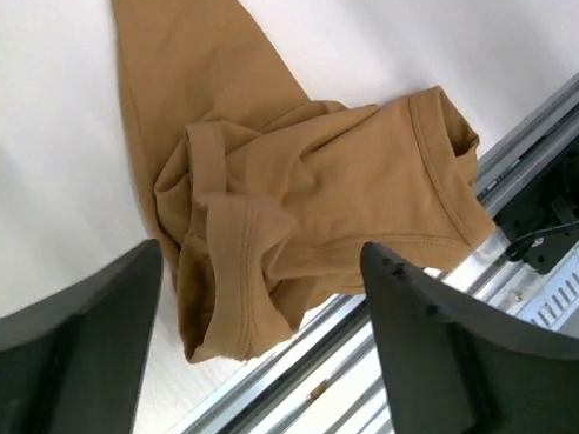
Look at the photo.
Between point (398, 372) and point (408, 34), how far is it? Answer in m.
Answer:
About 0.367 metres.
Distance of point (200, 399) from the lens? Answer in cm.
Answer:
About 33.0 centimetres.
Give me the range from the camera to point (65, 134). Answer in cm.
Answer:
About 31.5 centimetres.
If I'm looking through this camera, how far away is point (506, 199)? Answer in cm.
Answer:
About 42.3 centimetres.
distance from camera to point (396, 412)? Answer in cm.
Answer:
About 11.9 centimetres.
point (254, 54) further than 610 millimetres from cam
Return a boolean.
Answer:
False
